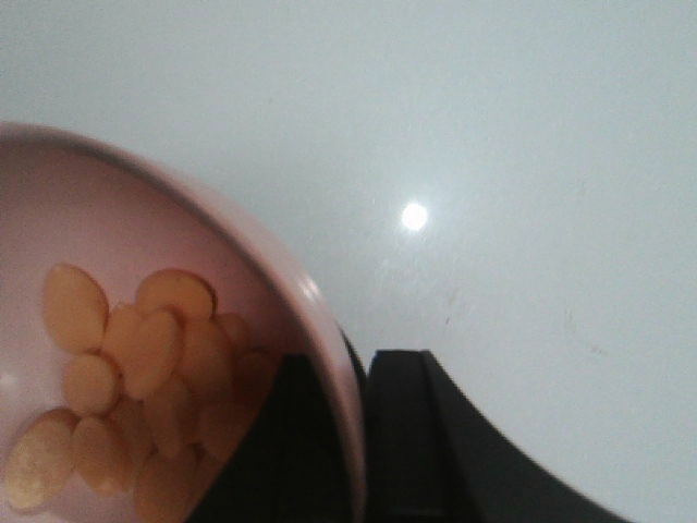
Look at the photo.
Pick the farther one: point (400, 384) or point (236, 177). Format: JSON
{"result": "point (236, 177)"}
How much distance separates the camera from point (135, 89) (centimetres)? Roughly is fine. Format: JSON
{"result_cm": 40}
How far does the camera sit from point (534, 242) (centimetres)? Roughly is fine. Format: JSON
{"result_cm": 36}
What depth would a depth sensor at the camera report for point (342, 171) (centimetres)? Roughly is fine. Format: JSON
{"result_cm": 37}
